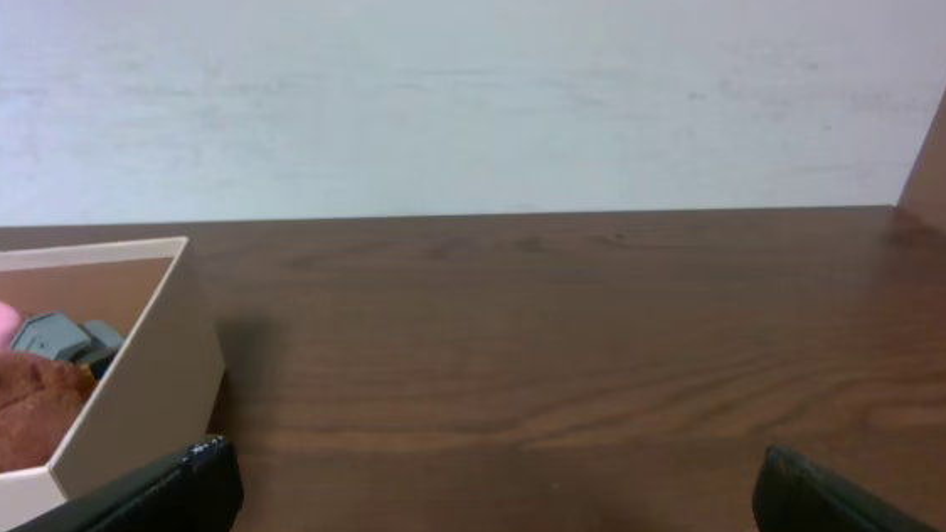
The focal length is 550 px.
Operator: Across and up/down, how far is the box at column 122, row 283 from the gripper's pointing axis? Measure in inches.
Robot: Left by 8.8 in / down by 2.5 in
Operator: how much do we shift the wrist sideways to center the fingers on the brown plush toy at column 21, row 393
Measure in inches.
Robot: Left by 7.6 in
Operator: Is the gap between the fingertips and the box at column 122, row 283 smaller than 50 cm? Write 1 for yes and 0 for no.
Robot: 1
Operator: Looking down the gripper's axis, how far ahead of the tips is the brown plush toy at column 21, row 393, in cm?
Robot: 10.9 cm
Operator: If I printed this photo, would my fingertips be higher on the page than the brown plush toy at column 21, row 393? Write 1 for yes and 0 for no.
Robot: 0
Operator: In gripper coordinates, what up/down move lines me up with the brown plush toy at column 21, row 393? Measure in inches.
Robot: Down by 2.4 in
